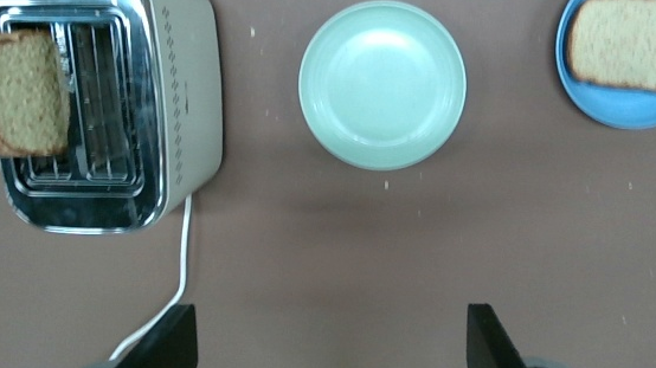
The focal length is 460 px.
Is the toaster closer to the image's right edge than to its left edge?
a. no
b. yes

a

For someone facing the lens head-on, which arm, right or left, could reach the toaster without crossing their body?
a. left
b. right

b

